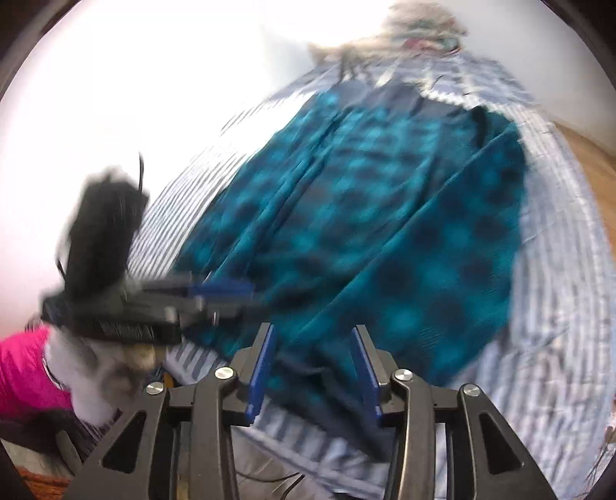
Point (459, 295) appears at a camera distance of 168 mm.
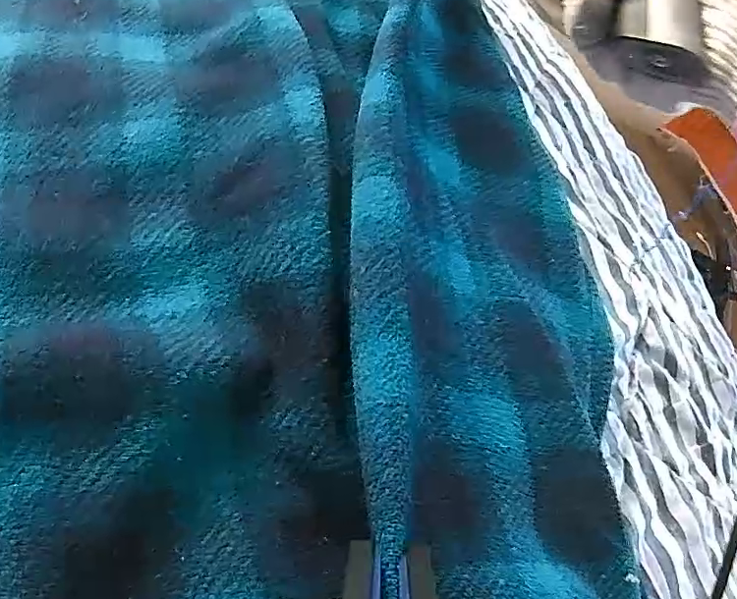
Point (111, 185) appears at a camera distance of 156 mm.
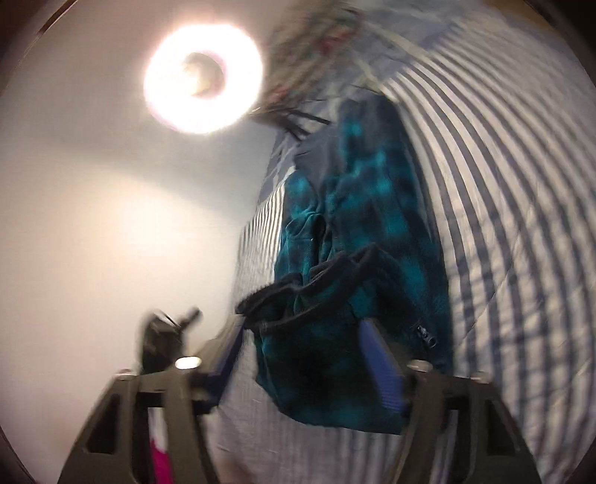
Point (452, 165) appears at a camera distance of 192 mm.
